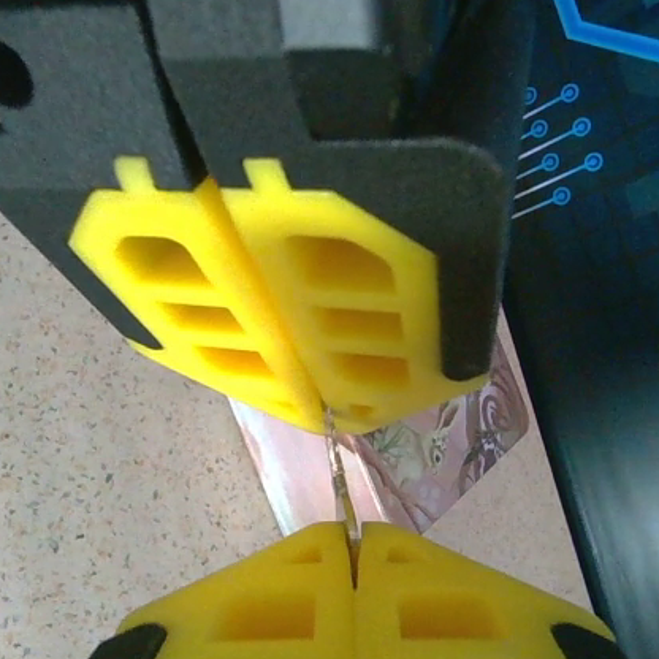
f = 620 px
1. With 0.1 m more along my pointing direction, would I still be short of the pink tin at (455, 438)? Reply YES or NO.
YES.
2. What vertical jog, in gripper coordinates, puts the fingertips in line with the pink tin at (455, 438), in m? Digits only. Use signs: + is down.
0.152
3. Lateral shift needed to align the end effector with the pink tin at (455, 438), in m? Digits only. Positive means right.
0.063
